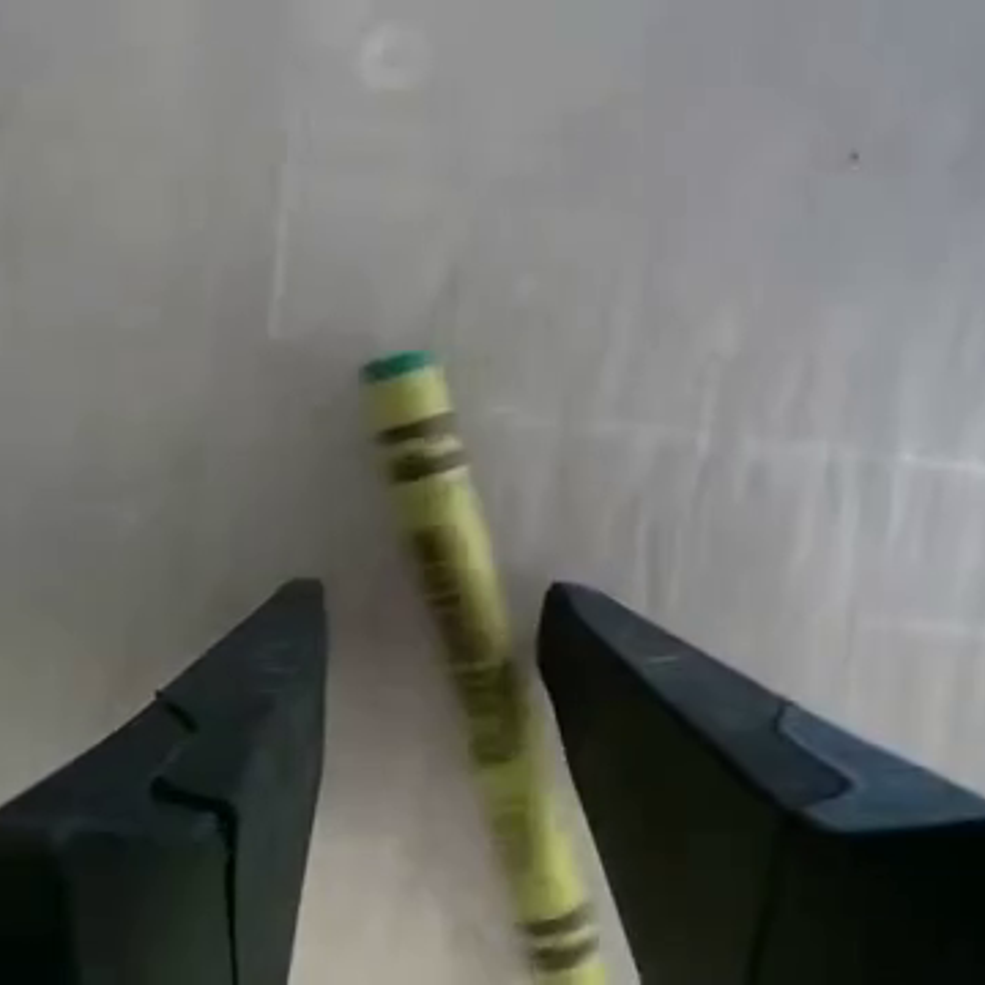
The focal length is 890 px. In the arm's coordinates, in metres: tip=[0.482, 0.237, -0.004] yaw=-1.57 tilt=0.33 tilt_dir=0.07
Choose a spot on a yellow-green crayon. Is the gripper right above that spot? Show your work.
Yellow-green crayon: at (450, 586)
Going straight down, the gripper lands at: (461, 640)
Error right in the picture ≈ -0.002 m
Error up in the picture ≈ 0.009 m
Picture right, in the arm's axes = (cos(yaw), sin(yaw)) = (cos(-1.57), sin(-1.57)) = (0.001, -1.000)
Picture up, in the arm's axes = (-sin(yaw), cos(yaw)) = (1.000, 0.001)
Move = error right × picture right + error up × picture up = -0.002 × (0.001, -1.000) + 0.009 × (1.000, 0.001) = (0.009, 0.002) m
Target = tip + move = (0.482, 0.237) + (0.009, 0.002) = (0.491, 0.239) m
Distance to move = √(0.009² + 0.002²) = 0.009 m
Lined up (within 0.02 m)? 0.009 < 0.02, so yes
